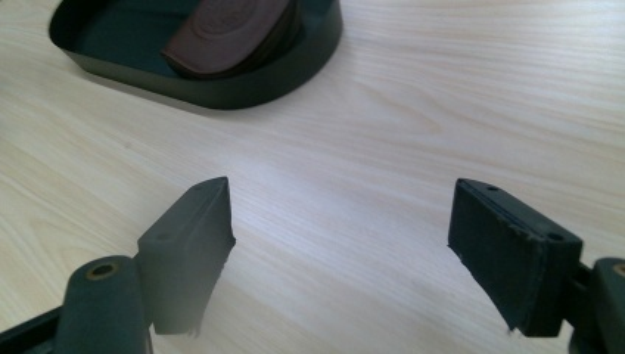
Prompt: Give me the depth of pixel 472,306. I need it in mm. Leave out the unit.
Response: 143

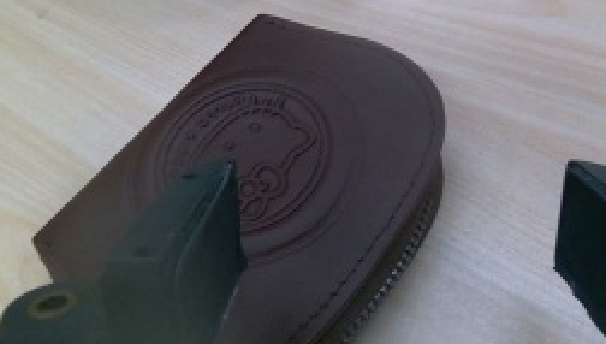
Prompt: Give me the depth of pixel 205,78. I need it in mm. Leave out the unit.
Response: 165

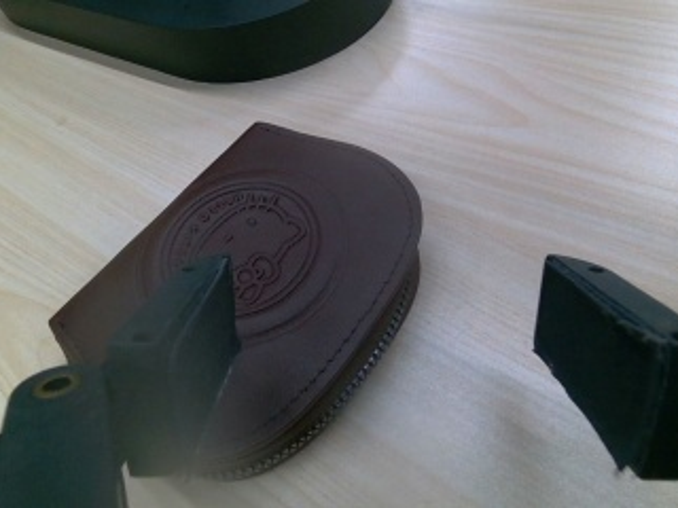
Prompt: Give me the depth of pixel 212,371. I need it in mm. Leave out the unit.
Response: 84

